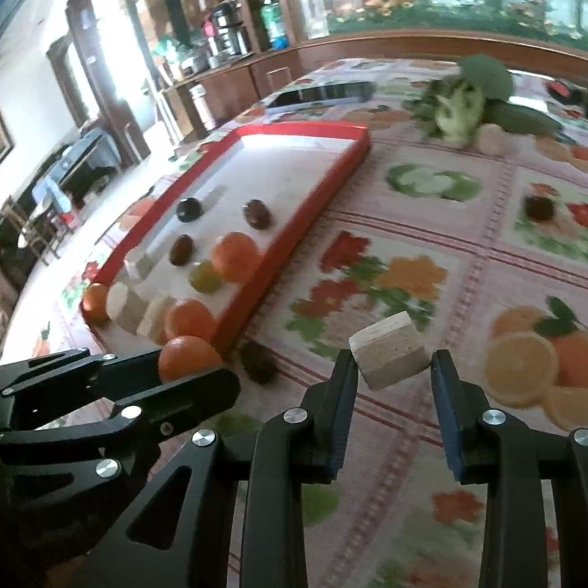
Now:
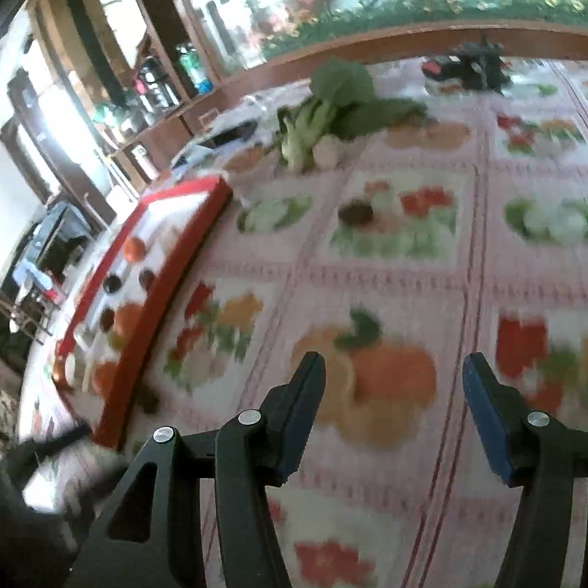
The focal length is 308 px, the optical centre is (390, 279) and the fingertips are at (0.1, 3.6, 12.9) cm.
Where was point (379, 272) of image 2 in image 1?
[565, 268]
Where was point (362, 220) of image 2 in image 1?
[540, 216]
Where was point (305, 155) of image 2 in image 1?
[467, 134]
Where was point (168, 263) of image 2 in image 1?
[304, 202]
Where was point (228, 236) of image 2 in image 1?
[376, 193]
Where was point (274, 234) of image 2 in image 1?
[443, 204]
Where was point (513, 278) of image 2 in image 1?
out of view
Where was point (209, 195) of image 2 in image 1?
[354, 143]
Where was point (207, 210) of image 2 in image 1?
[351, 158]
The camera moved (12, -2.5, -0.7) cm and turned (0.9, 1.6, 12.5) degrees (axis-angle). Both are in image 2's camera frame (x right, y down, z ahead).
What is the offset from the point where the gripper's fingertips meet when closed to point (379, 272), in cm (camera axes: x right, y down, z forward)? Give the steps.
Match in image 1: (565, 268)
Lens distortion: too large to triangulate
Estimated depth: about 19.9 cm
Right of the camera = (x - centre x) * depth / focal length = (379 - 390) * 19.9 / 308 = -0.7 cm
Down from the camera = (y - centre y) * depth / focal length = (272 - 279) * 19.9 / 308 = -0.5 cm
From the fingertips = (right, down, depth) - fingertips = (-0.7, -0.5, 19.9) - (0.1, 3.6, 12.9) = (-0.8, -4.1, 7.0) cm
Between the fingers? no
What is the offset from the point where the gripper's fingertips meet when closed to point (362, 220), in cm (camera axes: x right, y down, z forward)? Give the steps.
Match in image 1: (540, 216)
Lens distortion: too large to triangulate
Estimated depth: about 23.0 cm
Right of the camera = (x - centre x) * depth / focal length = (362 - 390) * 23.0 / 308 = -2.1 cm
Down from the camera = (y - centre y) * depth / focal length = (220 - 279) * 23.0 / 308 = -4.4 cm
From the fingertips = (right, down, depth) - fingertips = (-2.1, -4.4, 23.0) - (0.1, 3.6, 12.9) = (-2.2, -8.0, 10.1) cm
Between the fingers? no
